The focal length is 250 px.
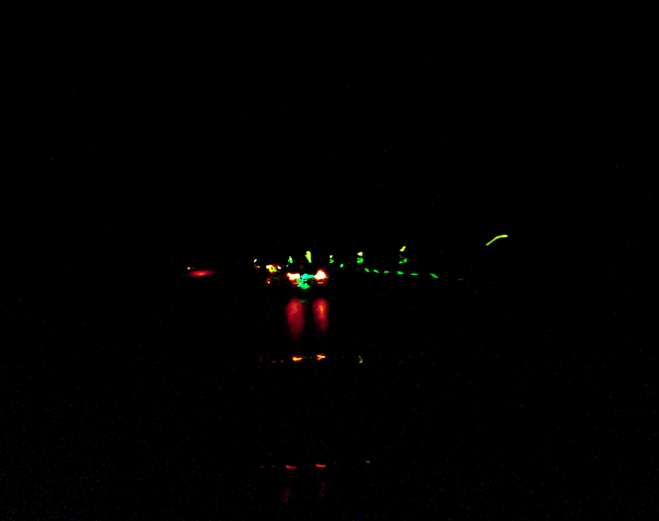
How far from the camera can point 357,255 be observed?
24696 mm

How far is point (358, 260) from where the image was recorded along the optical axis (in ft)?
81.1

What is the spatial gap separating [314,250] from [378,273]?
2083 cm

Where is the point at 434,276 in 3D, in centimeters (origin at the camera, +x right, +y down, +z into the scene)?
(511, 90, 1261)

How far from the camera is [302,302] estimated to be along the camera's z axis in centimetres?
1066

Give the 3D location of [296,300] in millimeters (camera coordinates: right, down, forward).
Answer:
(-1660, 1785, 10779)

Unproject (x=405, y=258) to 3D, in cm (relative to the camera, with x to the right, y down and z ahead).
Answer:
(488, -5, 1690)

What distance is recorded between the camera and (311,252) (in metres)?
39.4

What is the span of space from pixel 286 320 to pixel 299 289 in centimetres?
387

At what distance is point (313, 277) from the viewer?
11.1 m

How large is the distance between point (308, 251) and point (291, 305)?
98.6 feet

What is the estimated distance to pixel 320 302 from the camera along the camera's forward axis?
1059 centimetres

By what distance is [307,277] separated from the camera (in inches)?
436

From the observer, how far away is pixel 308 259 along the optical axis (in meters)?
39.3

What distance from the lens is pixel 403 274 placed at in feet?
53.2
